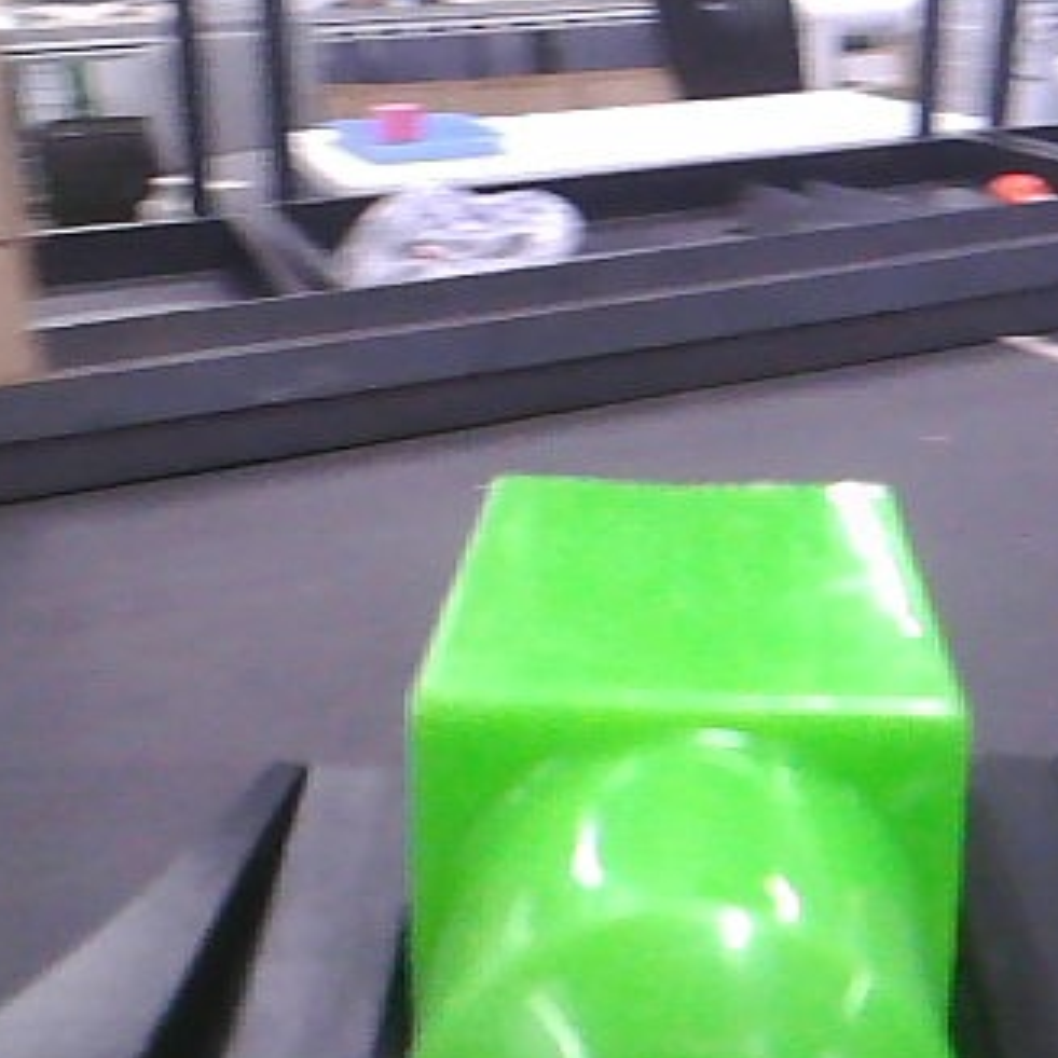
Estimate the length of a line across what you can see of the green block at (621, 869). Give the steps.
True size ≈ 3.5 cm
Endpoints: (416, 866), (960, 874)
Apparent size = sqrt((960 - 416)^2 + (874 - 866)^2) = 544 px
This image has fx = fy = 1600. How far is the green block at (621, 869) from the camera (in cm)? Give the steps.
Distance from the camera = focal length * true size / apparent size = 1600 * 3.5 / 544 = 10.3 cm
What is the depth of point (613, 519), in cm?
13.4
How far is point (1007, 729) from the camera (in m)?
0.718
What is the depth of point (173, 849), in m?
0.648
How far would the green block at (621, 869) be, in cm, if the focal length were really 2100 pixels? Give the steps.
Distance from the camera = focal length * true size / apparent size = 2100 * 3.5 / 544 = 13.5 cm
